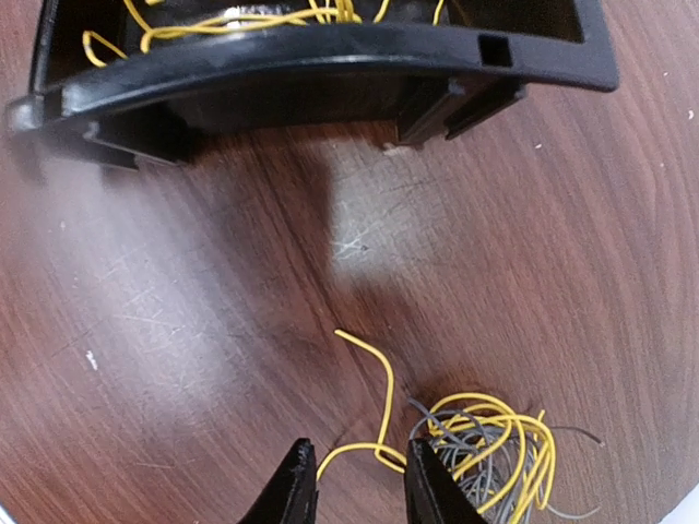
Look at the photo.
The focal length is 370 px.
Q1. If I drew a straight line from point (190, 456) to point (560, 396), how long would it be, in cm?
A1. 18 cm.

Q2. If I drew a straight line from point (153, 202) to point (480, 165), how long would it be, in cm?
A2. 13 cm.

Q3. If I drew a straight line from point (245, 314) to point (75, 224), how long would it be, in cm?
A3. 9 cm.

Q4. Give me the range from the camera to point (560, 396). (in cm)
A4. 16 cm.

